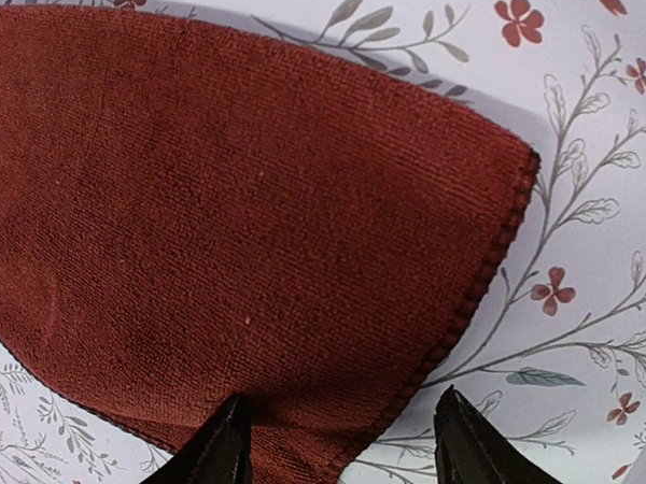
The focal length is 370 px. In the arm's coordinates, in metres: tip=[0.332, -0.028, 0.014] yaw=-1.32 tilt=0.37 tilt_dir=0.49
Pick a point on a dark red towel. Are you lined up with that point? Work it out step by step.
Dark red towel: pixel (235, 212)
Going straight down, the gripper lands at: (344, 408)
Gap right in the image ≈ -0.027 m
Gap up in the image ≈ 0.056 m
Image right, in the arm's axes = (cos(yaw), sin(yaw)) = (cos(-1.32), sin(-1.32)) = (0.248, -0.969)
Image up, in the arm's axes = (-sin(yaw), cos(yaw)) = (0.969, 0.248)
Move = gap right × image right + gap up × image up = -0.027 × (0.248, -0.969) + 0.056 × (0.969, 0.248) = (0.048, 0.040) m
Target = tip + move = (0.332, -0.028) + (0.048, 0.040) = (0.380, 0.012) m
Distance to move = √(0.048² + 0.040²) = 0.062 m
Lined up (within 0.02 m)? 0.062 ≥ 0.02, so no
